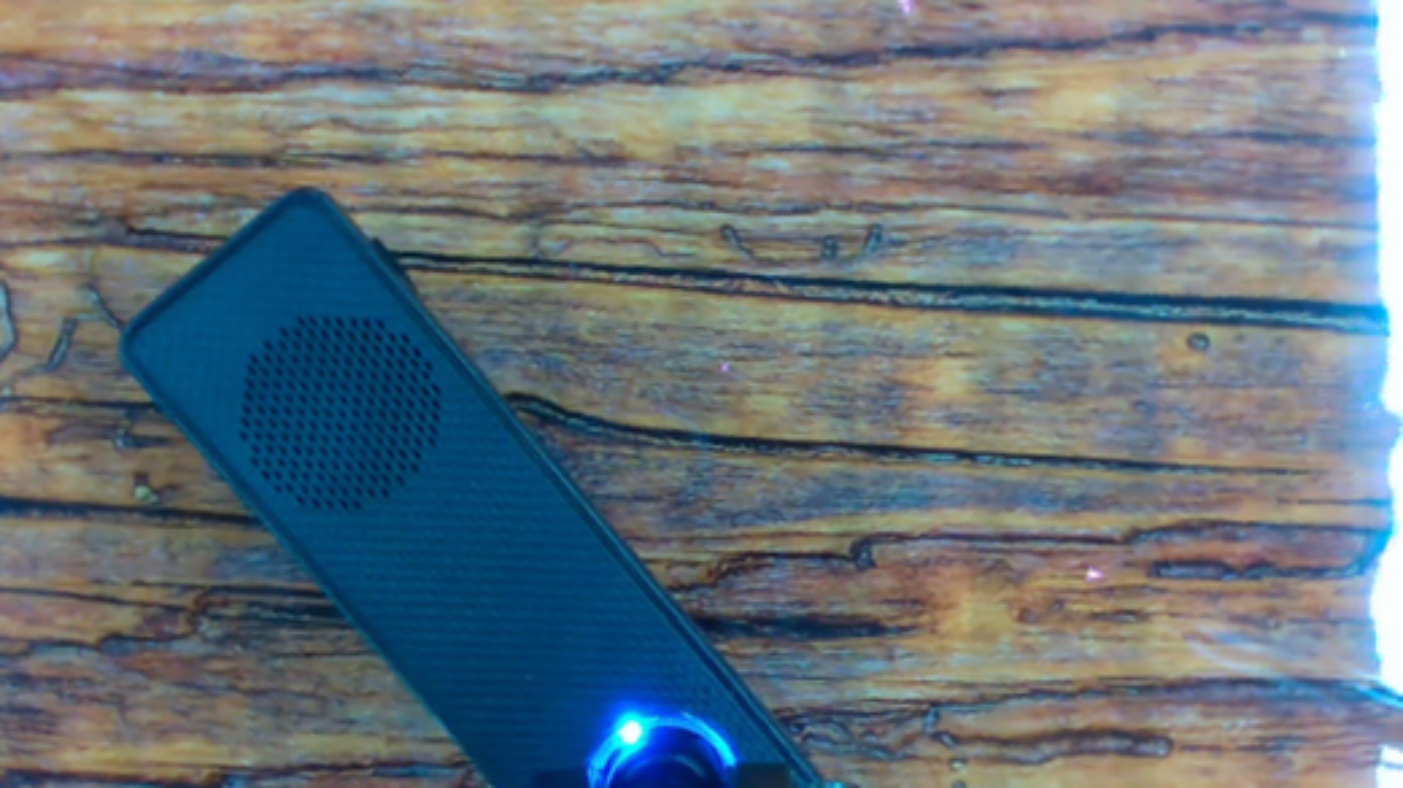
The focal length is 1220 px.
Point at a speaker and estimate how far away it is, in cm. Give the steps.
Location: (370, 446)
Endpoints: (368, 635), (563, 472)
Size in pixels = √((563 − 368)² + (635 − 472)²) = 254 px
True size ≈ 5.7 cm
Distance from the camera = focal length × true size ÷ size in pixels = 1220 × 5.7 ÷ 254 = 27.4 cm
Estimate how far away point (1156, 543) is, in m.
0.34
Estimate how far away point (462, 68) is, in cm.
32.4
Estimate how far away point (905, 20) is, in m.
0.33
